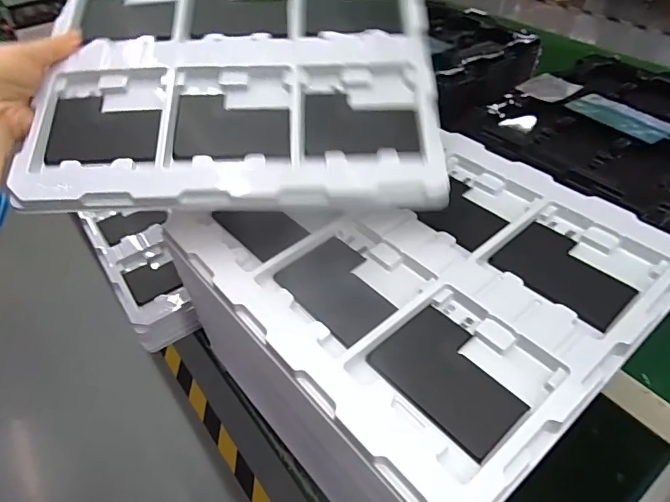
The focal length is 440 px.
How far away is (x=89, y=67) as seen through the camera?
0.361 m

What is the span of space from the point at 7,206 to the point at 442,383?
1.051 feet

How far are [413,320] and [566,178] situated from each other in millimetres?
218

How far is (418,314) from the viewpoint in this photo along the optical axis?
30.8 centimetres

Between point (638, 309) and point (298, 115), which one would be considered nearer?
point (638, 309)

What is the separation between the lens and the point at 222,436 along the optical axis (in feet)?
3.832

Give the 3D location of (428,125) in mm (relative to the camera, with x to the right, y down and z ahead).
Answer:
(70, -94, 347)

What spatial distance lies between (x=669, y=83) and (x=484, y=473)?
0.525 m

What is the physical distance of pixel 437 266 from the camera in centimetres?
32.5

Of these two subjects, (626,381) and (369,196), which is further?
(626,381)

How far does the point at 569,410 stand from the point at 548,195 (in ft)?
0.630

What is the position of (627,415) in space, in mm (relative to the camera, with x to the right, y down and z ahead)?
(287, 164, 440)

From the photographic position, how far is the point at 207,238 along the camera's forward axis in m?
0.359

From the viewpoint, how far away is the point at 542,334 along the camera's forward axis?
11.16 inches

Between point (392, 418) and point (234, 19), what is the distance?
1.232ft

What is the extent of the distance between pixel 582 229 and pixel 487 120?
0.620 ft

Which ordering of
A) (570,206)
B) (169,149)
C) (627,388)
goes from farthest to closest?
(627,388) > (570,206) > (169,149)

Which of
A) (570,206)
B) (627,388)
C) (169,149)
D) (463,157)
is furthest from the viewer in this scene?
(627,388)

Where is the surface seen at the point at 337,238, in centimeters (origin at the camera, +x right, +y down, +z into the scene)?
(0.2, -0.9, 36.3)

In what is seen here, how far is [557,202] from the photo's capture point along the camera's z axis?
37.1cm

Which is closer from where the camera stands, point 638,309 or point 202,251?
point 638,309

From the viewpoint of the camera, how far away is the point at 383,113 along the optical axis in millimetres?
370

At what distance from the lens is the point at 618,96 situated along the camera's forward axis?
515 millimetres
